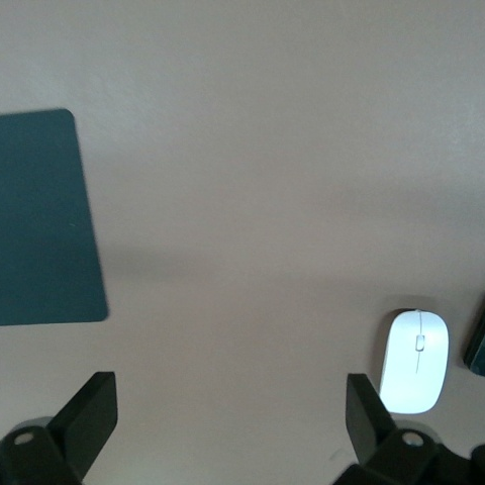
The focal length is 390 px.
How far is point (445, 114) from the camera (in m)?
0.338
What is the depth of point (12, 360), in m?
0.419
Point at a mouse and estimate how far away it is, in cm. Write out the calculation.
Location: (415, 364)
Edges: (385, 357), (446, 367)
Size in the image = sqrt((446 - 385)**2 + (367 - 357)**2) = 62 px
Physical size ~ 5.8 cm
Distance from the camera = focal length * physical size / size in the image = 390 * 5.8 / 62 = 36.5 cm
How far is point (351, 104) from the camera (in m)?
0.340
